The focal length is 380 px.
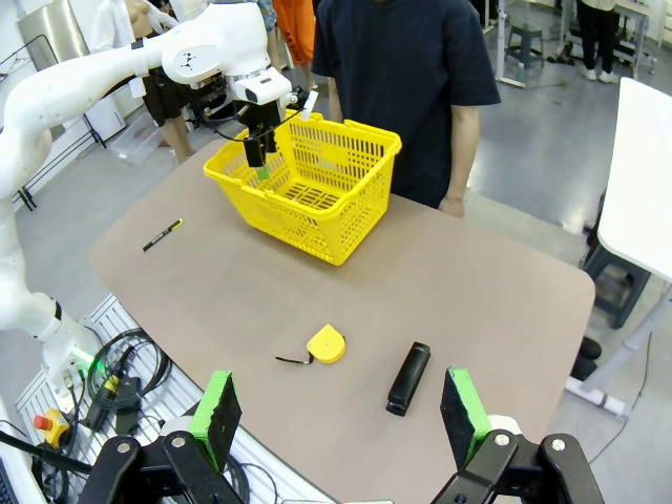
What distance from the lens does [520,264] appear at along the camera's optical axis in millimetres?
703

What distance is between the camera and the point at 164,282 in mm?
826

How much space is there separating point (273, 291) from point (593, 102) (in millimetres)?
3464

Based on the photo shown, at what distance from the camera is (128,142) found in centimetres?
313.8

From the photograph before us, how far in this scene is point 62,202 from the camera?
9.792ft

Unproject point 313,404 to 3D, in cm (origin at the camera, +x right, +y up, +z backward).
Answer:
(-3.8, -24.0, -59.9)

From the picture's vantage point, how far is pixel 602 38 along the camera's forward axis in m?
2.507

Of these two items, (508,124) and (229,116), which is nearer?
(508,124)

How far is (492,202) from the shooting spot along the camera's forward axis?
2.099 m

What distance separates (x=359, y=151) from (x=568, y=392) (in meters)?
1.321

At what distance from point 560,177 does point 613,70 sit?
2459 mm

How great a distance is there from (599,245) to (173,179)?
1653 mm

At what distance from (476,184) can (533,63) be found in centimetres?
226.2

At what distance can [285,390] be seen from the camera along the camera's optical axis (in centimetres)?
62.3

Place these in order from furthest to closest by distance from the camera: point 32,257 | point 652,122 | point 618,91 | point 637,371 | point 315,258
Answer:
1. point 618,91
2. point 32,257
3. point 637,371
4. point 652,122
5. point 315,258

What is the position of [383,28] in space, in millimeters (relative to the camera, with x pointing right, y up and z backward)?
(104, 508, -727)

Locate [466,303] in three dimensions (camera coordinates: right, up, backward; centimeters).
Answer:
(23.9, -8.1, -67.0)

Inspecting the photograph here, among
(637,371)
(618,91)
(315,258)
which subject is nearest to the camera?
(315,258)

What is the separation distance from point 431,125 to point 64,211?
3.375 m

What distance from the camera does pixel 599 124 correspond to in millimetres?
2469

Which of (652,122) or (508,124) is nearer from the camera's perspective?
(652,122)

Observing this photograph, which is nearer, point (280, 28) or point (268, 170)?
point (268, 170)

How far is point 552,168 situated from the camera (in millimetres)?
2202
